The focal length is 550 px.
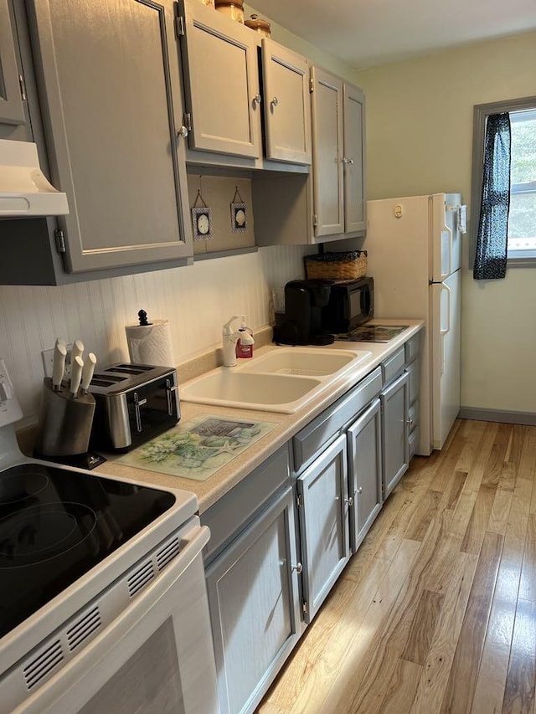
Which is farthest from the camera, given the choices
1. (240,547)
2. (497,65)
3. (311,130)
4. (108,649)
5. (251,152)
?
(497,65)

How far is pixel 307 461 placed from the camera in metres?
1.87

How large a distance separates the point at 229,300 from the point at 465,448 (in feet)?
6.59

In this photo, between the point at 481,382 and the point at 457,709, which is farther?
the point at 481,382

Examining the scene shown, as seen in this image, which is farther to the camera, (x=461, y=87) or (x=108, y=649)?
(x=461, y=87)

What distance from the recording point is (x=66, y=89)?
129cm

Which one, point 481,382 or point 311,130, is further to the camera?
point 481,382

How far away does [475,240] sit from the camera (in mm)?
3779

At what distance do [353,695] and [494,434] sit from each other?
8.04ft

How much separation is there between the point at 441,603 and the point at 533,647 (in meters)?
0.36

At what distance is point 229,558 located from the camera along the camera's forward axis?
1450 millimetres

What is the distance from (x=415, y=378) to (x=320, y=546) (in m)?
1.51

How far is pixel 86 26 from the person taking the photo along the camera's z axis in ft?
4.37

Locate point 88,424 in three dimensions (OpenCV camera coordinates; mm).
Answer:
(-480, 181, 1458)

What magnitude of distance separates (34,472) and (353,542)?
1.46 m

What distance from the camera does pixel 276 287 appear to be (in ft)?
9.73

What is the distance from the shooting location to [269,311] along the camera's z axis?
2.92 meters

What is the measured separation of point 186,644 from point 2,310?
101 cm

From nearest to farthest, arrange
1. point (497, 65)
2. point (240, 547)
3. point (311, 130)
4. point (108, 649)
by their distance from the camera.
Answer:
point (108, 649) → point (240, 547) → point (311, 130) → point (497, 65)

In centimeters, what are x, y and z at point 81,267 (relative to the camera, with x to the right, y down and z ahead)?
(-46, -22, 136)

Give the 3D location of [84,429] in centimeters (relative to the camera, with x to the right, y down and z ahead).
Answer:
(-49, 20, 146)

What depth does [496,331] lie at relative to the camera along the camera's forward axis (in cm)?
385

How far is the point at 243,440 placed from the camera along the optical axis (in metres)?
1.60
